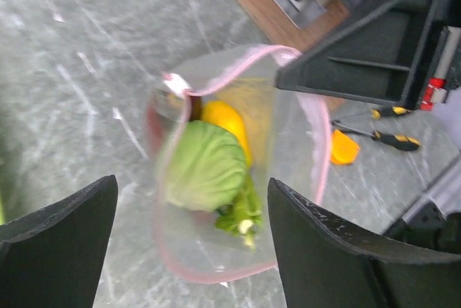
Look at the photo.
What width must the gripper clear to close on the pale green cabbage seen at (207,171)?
Roughly 7.7 cm.
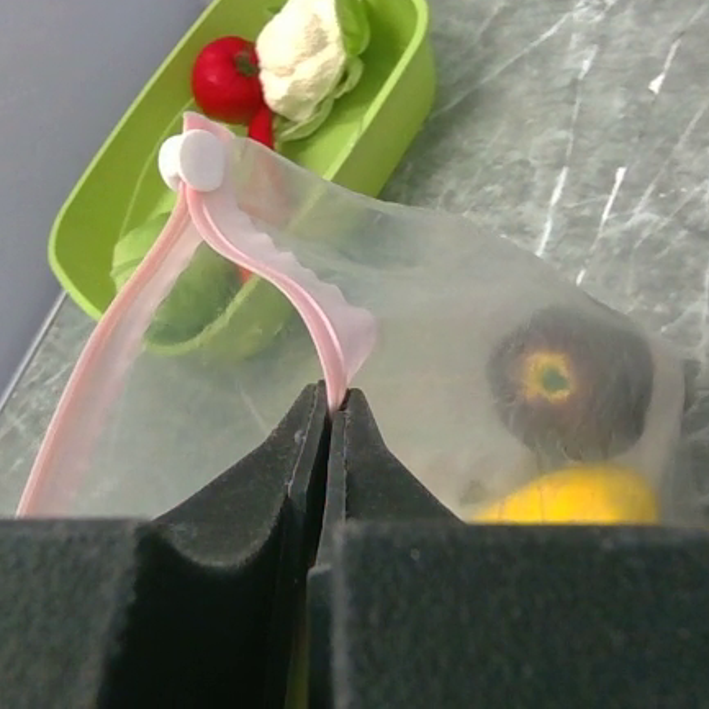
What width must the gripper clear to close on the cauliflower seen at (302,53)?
Roughly 7.7 cm.
